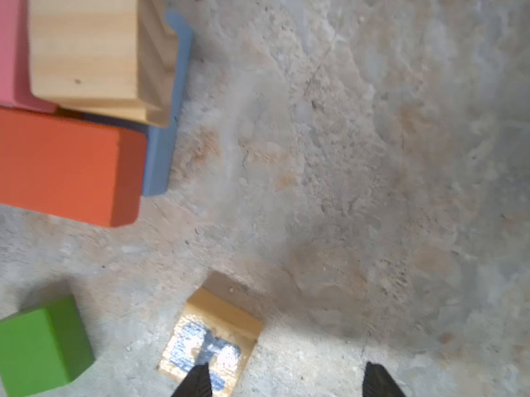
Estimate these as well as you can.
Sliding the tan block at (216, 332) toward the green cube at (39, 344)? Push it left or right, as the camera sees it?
Left

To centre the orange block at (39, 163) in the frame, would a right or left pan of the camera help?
Left

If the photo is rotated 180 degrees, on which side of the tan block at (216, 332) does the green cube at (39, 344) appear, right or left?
Right

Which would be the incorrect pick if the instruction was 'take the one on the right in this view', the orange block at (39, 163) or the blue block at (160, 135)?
The orange block

